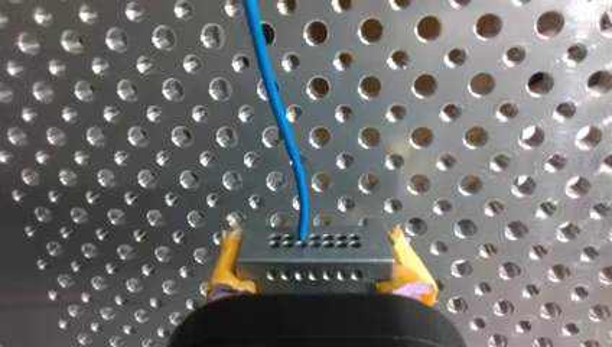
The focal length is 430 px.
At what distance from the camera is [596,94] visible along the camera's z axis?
156mm

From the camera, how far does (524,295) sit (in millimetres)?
195

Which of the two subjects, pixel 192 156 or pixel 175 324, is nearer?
pixel 192 156

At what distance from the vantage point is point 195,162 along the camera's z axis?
192 mm

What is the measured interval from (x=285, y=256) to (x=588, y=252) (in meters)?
0.140

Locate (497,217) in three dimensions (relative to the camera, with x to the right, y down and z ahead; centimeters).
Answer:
(7.9, 1.3, 18.1)

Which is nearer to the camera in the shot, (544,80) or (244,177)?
(544,80)

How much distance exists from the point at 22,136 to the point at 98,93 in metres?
0.048

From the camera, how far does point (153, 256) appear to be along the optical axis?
218mm

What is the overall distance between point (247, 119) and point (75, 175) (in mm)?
89

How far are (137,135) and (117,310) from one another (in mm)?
104

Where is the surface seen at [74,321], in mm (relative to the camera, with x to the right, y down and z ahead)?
(-131, 76, 246)

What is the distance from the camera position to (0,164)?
0.683ft

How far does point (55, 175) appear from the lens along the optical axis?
0.676ft

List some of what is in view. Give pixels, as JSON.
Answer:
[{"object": "cable", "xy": [279, 109]}]

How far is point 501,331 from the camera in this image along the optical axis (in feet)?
0.671

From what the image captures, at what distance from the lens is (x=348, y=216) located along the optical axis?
0.192 m

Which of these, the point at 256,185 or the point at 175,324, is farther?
the point at 175,324
